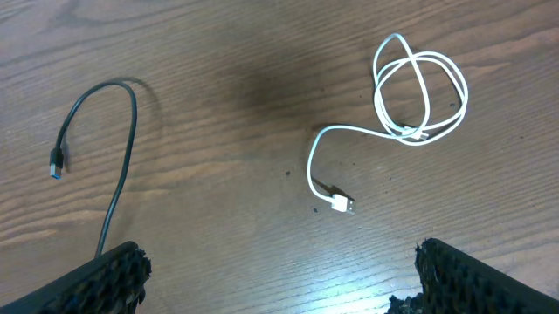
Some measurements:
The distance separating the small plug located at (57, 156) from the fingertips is 33 centimeters.
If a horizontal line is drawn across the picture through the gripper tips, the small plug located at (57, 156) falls above it.
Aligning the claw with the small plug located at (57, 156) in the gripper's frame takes 25 centimeters left and 6 centimeters down.
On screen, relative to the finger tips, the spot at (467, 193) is higher.
